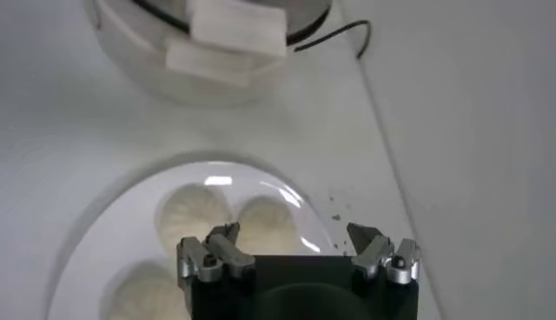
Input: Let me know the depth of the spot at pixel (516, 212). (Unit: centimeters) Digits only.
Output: 36.9
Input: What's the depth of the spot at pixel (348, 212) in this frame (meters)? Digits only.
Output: 0.428
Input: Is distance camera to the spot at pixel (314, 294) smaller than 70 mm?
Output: no
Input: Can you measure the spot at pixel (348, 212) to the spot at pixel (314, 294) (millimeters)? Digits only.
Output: 308
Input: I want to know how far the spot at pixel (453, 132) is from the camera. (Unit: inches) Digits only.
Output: 17.1
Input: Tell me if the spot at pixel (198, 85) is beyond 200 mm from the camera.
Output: yes
